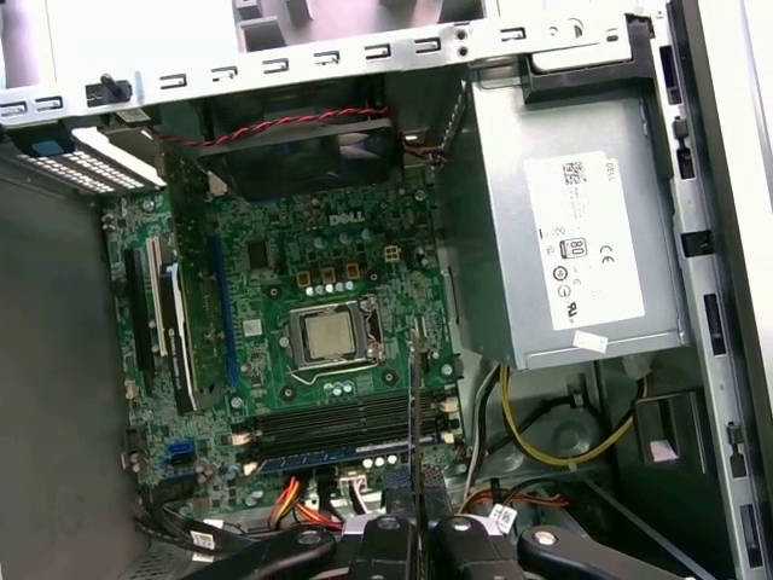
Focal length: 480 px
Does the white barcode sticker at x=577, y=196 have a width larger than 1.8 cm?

Yes.

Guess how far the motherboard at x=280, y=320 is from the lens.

Close to 35.4 cm.

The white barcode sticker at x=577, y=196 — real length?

close to 7.6 cm

